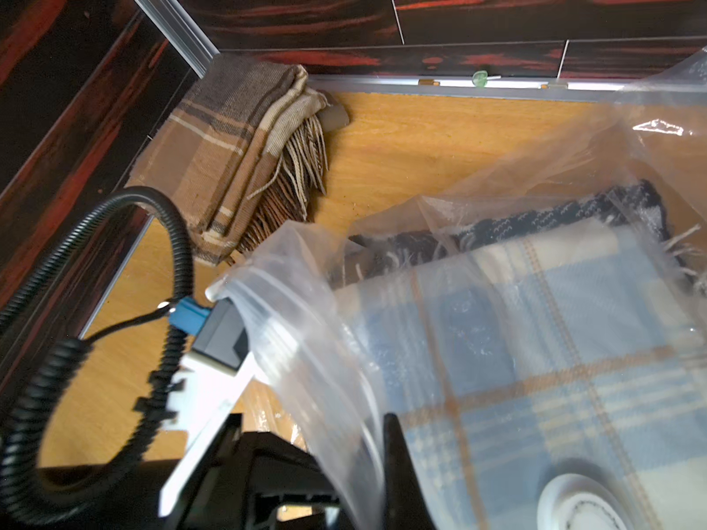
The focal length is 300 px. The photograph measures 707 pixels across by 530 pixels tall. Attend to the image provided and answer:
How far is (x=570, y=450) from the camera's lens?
170 millimetres

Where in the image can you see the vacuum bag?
(631, 137)

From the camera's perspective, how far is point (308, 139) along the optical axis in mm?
426

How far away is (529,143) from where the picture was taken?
371 mm

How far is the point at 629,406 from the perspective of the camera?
16.7 cm

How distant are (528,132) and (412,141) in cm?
15.4

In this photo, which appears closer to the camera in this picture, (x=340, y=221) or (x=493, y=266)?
(x=493, y=266)

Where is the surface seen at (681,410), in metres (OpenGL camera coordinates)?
(0.186, -0.077, -0.158)

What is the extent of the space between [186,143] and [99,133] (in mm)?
233

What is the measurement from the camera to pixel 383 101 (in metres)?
0.481

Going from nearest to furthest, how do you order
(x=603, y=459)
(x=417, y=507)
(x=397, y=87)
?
1. (x=417, y=507)
2. (x=603, y=459)
3. (x=397, y=87)

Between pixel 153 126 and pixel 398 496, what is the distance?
0.742m

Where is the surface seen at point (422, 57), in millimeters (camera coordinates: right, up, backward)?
(107, 298, -450)

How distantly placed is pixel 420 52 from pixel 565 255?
1.245ft

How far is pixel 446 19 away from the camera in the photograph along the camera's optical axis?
385 mm

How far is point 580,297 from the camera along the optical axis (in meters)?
0.198

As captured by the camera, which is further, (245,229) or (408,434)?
(245,229)

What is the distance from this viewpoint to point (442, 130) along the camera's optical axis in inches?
16.62
